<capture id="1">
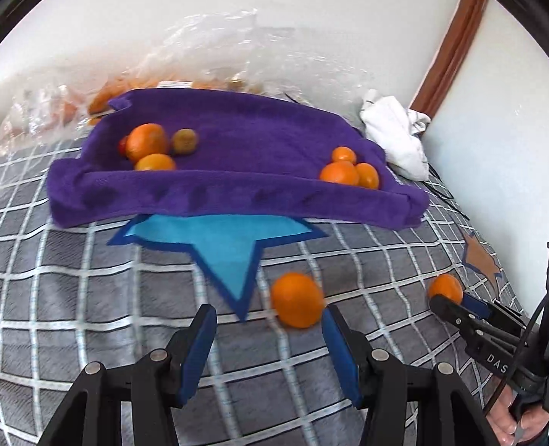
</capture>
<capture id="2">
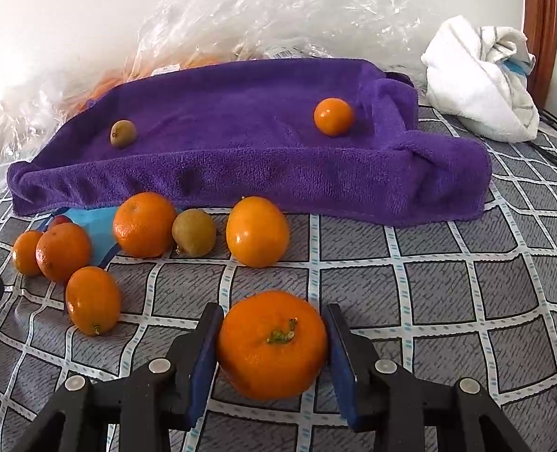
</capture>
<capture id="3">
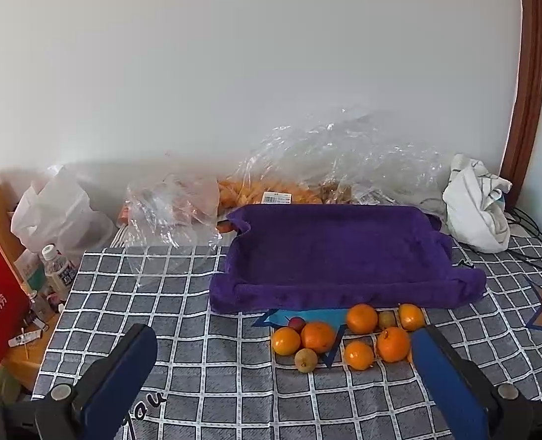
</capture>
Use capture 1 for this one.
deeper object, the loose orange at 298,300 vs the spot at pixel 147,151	The spot at pixel 147,151.
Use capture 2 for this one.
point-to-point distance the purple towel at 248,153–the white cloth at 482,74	227 mm.
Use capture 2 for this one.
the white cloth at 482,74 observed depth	188 mm.
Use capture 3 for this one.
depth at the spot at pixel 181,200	527 mm.
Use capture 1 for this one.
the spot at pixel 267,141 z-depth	283 mm.
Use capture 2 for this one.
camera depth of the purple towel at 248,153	154 mm.
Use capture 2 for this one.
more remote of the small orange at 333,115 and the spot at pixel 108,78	The spot at pixel 108,78.
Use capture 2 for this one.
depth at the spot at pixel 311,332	91 mm.
